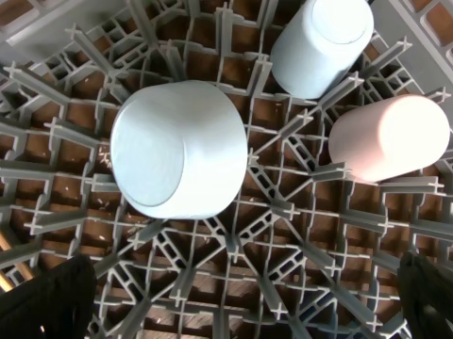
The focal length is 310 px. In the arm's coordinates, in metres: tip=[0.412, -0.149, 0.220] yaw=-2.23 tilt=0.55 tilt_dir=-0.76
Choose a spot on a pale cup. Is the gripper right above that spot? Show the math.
Pale cup: pixel (320, 42)
Spot straight below the gripper: (227, 227)
Error right in the image ≈ 0.071 m
Error up in the image ≈ 0.150 m
Image right, in the arm's axes = (cos(yaw), sin(yaw)) = (cos(-2.23), sin(-2.23)) = (-0.612, -0.790)
Image up, in the arm's axes = (-sin(yaw), cos(yaw)) = (0.790, -0.612)
Move = error right * image right + error up * image up = 0.071 * (-0.612, -0.790) + 0.150 * (0.790, -0.612) = (0.075, -0.148) m
Goal = tip + move = (0.412, -0.149) + (0.075, -0.148) = (0.487, -0.297) m
Length of the move = sqrt(0.075^2 + (-0.148)^2) = 0.166 m
Lined up (within 0.02 m)? 0.166 >= 0.02, so no
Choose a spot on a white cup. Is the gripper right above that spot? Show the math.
White cup: pixel (389, 137)
Spot straight below the gripper: (227, 227)
Error right in the image ≈ 0.116 m
Error up in the image ≈ 0.072 m
Image right, in the arm's axes = (cos(yaw), sin(yaw)) = (cos(-2.23), sin(-2.23)) = (-0.612, -0.790)
Image up, in the arm's axes = (-sin(yaw), cos(yaw)) = (0.790, -0.612)
Move = error right * image right + error up * image up = 0.116 * (-0.612, -0.790) + 0.072 * (0.790, -0.612) = (-0.014, -0.136) m
Goal = tip + move = (0.412, -0.149) + (-0.014, -0.136) = (0.398, -0.285) m
Length of the move = sqrt((-0.014)^2 + (-0.136)^2) = 0.137 m
Lined up (within 0.02 m)? 0.137 >= 0.02, so no
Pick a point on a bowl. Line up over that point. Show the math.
Bowl: pixel (179, 150)
Spot straight below the gripper: (227, 227)
Error right in the image ≈ -0.034 m
Error up in the image ≈ 0.060 m
Image right, in the arm's axes = (cos(yaw), sin(yaw)) = (cos(-2.23), sin(-2.23)) = (-0.612, -0.790)
Image up, in the arm's axes = (-sin(yaw), cos(yaw)) = (0.790, -0.612)
Move = error right * image right + error up * image up = -0.034 * (-0.612, -0.790) + 0.060 * (0.790, -0.612) = (0.068, -0.010) m
Goal = tip + move = (0.412, -0.149) + (0.068, -0.010) = (0.480, -0.159) m
Length of the move = sqrt(0.068^2 + (-0.010)^2) = 0.069 m
Lined up before moving (within 0.02 m)? 0.069 >= 0.02, so no
